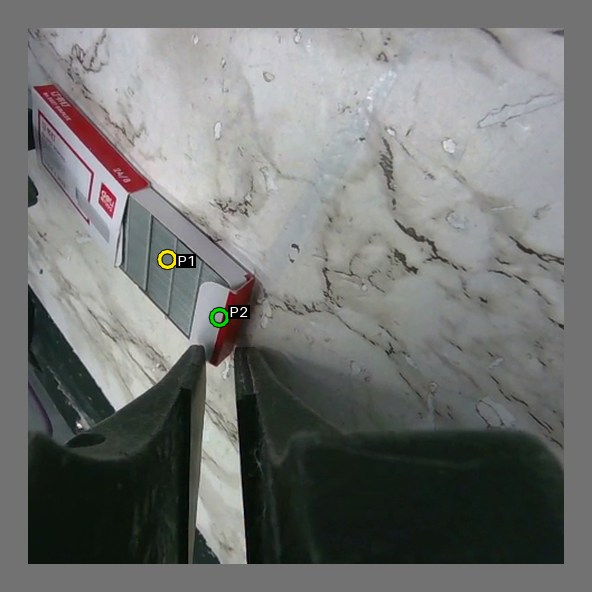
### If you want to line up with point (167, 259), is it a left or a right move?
left

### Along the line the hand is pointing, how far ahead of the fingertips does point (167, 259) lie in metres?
0.025

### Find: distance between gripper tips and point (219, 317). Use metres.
0.016

